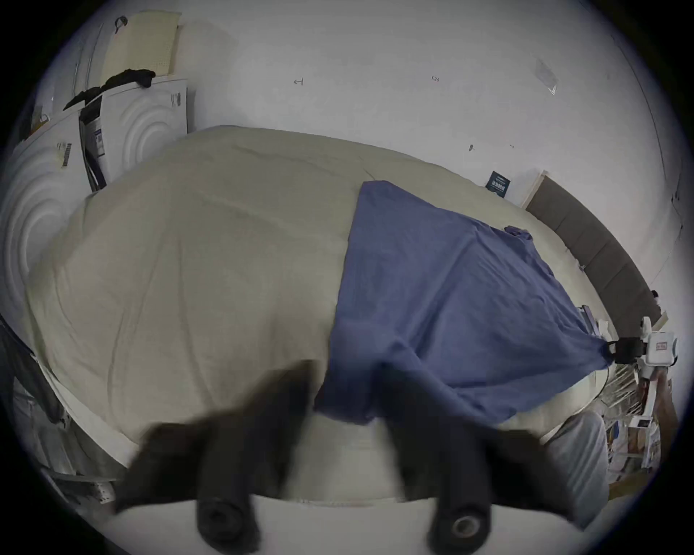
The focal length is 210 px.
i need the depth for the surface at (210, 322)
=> approx. 166 mm
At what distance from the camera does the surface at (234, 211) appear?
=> approx. 277 mm
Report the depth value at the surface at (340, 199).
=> approx. 359 mm
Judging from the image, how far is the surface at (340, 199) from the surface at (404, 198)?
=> approx. 138 mm
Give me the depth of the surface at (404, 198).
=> approx. 395 mm
